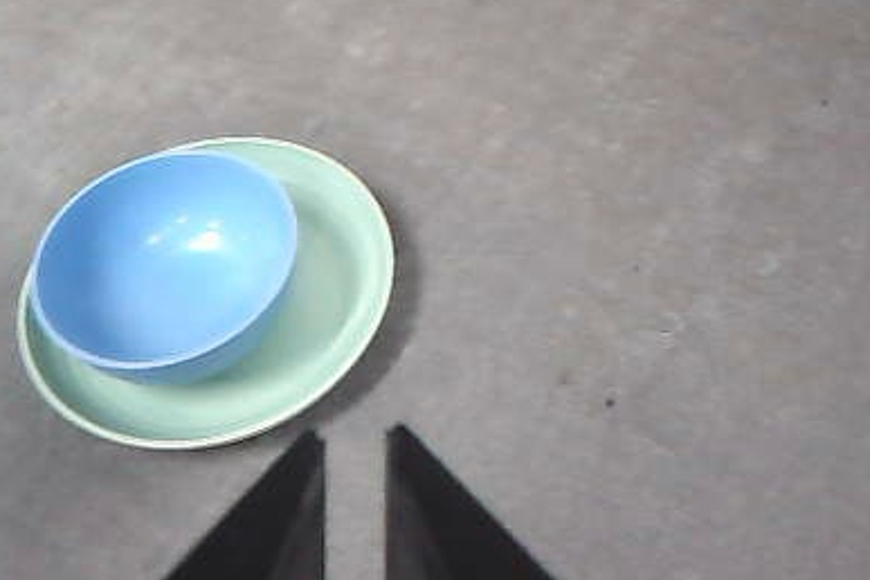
Let's figure out how wide the bowl is. Give it in millimeters. Just the number.
129
What's the camera's distance to the plate? Give it in millimeters. Just the number.
545
